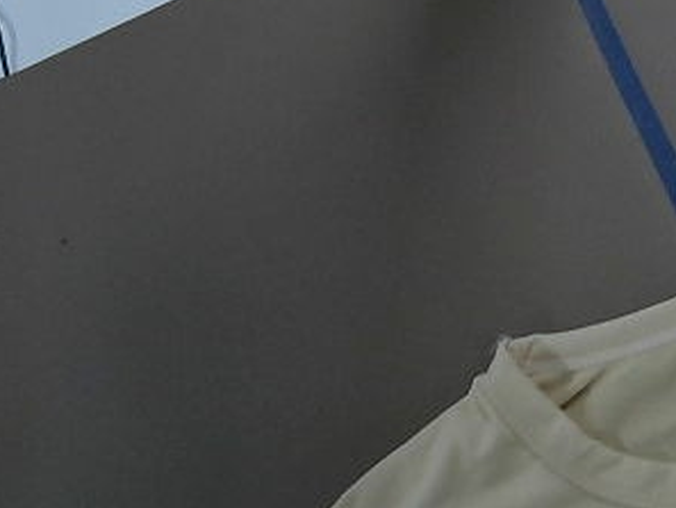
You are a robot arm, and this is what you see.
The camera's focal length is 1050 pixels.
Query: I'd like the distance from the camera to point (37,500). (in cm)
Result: Close to 47.6 cm.
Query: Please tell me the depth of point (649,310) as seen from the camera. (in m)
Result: It's about 0.403 m away.
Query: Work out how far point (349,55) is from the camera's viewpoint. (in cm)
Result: 50.1 cm or so.
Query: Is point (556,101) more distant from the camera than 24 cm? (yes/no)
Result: Yes.
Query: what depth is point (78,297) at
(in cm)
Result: Looks like 50.8 cm.
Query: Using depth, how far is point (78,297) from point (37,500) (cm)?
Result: About 9.3 cm, straight-line.
